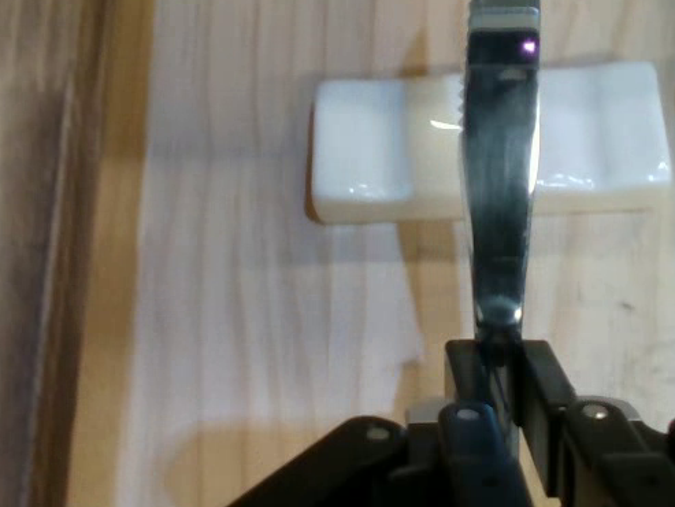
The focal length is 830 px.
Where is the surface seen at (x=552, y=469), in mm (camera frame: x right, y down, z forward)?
(38, 38, 146)

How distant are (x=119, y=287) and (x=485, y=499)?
0.187m

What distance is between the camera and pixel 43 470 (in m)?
0.155

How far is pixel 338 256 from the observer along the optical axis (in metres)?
0.264

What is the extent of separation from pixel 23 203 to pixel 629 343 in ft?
0.577

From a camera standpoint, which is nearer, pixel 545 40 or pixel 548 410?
pixel 548 410

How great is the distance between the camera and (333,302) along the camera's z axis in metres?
0.262

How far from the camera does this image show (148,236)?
0.272m

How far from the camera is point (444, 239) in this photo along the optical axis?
26.1cm

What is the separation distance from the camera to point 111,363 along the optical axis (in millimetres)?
264

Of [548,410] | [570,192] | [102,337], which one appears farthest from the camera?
[102,337]

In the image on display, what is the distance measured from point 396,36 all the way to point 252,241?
0.084m

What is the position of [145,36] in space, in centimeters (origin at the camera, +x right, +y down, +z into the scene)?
(-6.6, -7.5, 28.6)

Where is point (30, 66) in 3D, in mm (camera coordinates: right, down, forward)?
(-61, -37, 167)

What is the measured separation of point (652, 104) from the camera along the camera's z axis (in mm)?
244

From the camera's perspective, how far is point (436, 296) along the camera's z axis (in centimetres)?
25.8

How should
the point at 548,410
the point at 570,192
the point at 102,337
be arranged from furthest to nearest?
the point at 102,337
the point at 570,192
the point at 548,410

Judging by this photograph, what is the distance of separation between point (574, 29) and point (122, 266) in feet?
0.547

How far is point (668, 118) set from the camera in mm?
261

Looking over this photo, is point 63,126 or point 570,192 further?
point 570,192

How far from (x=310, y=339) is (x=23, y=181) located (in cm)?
11.8

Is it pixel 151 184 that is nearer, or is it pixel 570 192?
pixel 570 192

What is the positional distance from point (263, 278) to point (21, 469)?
0.122 m
